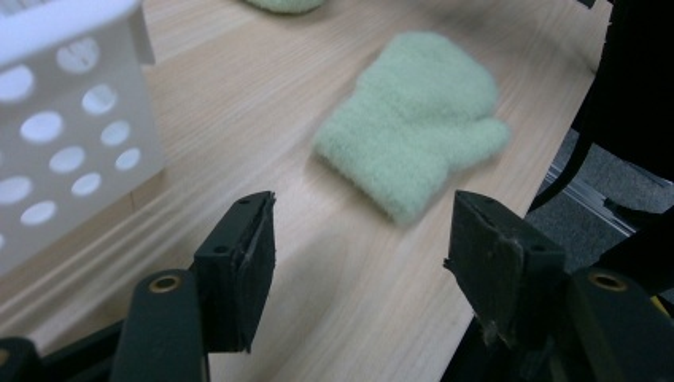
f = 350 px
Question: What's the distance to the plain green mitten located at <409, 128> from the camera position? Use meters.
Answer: 0.161 m.

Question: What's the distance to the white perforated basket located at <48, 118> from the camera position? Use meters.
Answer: 0.085 m.

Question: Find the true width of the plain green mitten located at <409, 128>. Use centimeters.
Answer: 6.9 cm.

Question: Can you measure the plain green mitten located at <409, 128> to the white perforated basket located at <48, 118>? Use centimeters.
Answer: 13.1 cm.

